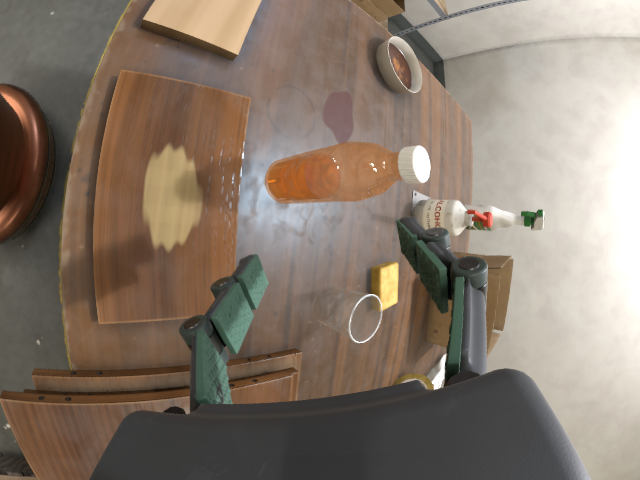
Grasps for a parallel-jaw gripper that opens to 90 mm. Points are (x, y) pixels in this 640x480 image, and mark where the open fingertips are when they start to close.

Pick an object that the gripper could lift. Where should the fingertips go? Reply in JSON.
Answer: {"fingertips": [[386, 136], [394, 197]]}

